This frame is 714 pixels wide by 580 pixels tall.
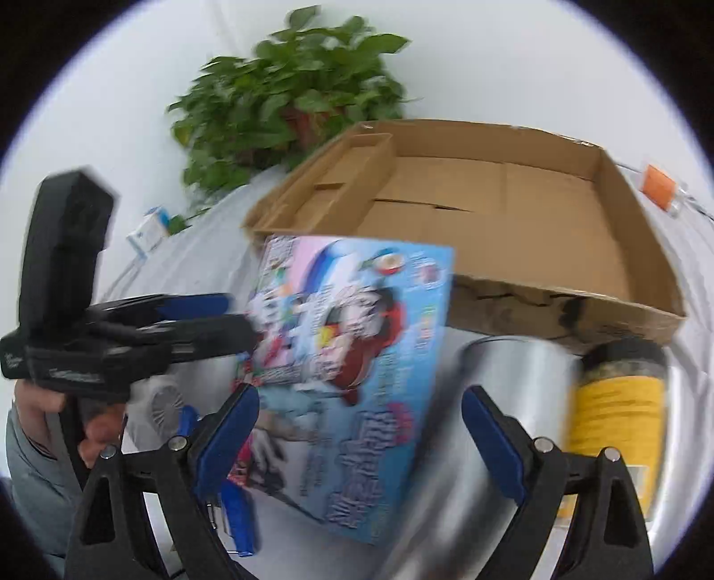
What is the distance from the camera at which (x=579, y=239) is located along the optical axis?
26.6 cm

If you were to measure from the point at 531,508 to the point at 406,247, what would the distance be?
0.386 feet

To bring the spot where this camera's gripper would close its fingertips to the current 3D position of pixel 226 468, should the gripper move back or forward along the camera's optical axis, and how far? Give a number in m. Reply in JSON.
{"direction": "back", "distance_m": 0.057}

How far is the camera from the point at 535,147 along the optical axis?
34.4 cm

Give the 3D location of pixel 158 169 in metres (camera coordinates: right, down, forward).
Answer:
(-0.504, -0.343, 0.484)

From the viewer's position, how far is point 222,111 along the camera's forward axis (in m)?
0.504

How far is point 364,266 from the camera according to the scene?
13.5cm

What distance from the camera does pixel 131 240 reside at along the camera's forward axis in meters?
0.466

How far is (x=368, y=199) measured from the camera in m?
0.376

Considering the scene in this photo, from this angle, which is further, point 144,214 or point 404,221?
point 144,214

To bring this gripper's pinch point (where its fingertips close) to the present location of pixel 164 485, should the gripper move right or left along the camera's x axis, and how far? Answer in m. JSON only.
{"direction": "left", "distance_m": 0.051}

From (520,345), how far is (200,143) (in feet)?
2.507

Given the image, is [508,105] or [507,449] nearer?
[507,449]

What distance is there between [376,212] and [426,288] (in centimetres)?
28.0

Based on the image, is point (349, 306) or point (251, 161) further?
point (251, 161)

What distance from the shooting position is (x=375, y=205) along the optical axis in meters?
0.387

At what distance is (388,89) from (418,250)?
0.528 meters

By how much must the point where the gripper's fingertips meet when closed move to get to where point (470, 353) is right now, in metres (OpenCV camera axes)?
(0.069, -0.007, 0.033)

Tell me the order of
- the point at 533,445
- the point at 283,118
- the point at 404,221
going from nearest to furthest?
1. the point at 533,445
2. the point at 404,221
3. the point at 283,118

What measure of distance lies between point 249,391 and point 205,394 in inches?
9.09

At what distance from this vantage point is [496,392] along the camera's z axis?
137mm

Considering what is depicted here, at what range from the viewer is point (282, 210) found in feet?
1.060

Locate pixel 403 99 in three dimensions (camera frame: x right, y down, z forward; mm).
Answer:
(108, -517, 538)

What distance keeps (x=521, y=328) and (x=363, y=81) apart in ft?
1.784

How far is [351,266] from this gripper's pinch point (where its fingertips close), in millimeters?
57

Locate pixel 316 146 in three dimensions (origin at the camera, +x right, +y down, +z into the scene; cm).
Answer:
(-9.8, -35.7, 53.3)

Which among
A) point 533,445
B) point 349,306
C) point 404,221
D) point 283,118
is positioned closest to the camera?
point 533,445
